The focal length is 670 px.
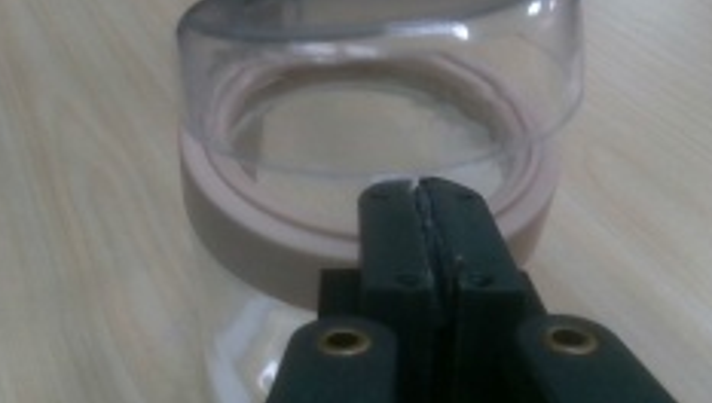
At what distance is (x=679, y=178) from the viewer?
0.949ft

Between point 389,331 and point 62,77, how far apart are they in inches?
10.96

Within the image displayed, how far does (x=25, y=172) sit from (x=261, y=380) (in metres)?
0.135

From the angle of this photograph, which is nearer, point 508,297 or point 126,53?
point 508,297

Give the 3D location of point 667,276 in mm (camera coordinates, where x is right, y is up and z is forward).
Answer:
(115, -27, 245)

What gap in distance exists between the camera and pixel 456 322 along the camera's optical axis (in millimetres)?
75

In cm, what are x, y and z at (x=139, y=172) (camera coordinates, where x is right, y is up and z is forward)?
(-8.6, 1.2, 26.1)

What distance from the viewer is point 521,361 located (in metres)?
0.067

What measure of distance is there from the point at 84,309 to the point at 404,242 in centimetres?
16.1

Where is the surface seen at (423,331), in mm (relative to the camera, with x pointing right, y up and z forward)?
(7, -14, 75)

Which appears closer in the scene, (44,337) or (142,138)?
(44,337)

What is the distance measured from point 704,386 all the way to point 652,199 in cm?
8.9

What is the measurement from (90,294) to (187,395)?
0.170ft

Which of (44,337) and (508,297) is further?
(44,337)

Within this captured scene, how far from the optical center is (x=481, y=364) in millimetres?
75

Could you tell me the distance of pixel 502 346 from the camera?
7.3cm

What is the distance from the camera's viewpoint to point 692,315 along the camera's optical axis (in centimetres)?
23.2

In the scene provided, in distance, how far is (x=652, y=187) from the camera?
283mm

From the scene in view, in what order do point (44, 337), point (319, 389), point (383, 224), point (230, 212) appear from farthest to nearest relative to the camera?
1. point (44, 337)
2. point (230, 212)
3. point (383, 224)
4. point (319, 389)

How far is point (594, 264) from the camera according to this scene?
0.247 metres

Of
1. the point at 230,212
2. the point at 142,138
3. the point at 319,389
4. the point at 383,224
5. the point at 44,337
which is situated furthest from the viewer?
the point at 142,138

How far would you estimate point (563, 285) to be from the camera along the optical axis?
0.238 metres

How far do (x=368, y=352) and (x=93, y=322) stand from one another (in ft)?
0.545
